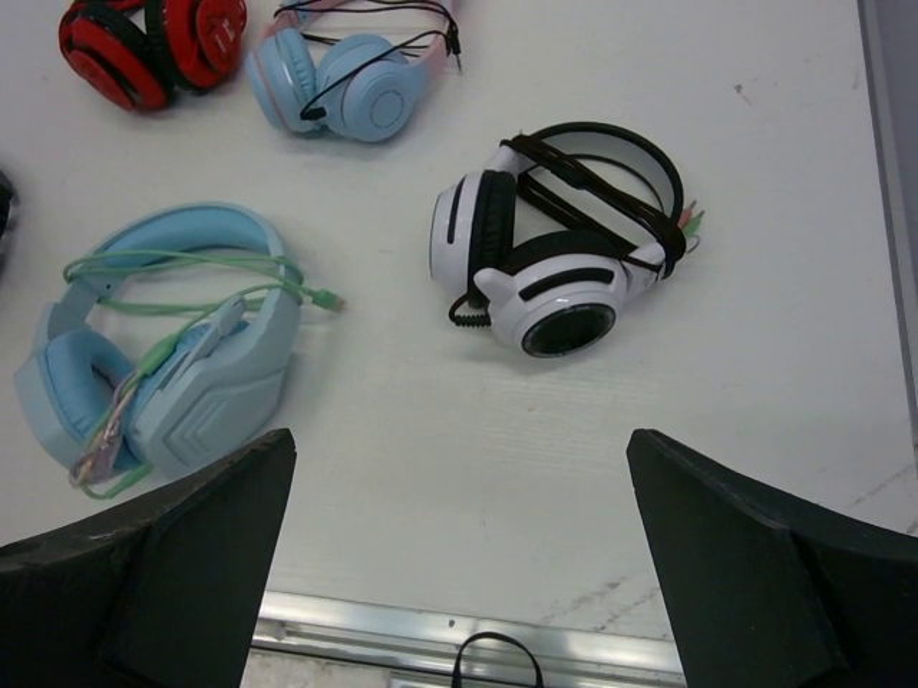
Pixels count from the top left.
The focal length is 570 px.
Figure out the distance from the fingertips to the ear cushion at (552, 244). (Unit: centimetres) 23.0 cm
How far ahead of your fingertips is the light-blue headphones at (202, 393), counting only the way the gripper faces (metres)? 0.139 m
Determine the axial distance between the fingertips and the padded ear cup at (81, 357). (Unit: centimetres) 17.1 cm
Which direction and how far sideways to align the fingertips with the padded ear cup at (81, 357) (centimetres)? left: 26.1 cm
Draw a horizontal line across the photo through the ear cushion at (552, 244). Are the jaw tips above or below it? below
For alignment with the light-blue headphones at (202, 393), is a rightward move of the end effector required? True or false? false
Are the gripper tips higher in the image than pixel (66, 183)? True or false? false
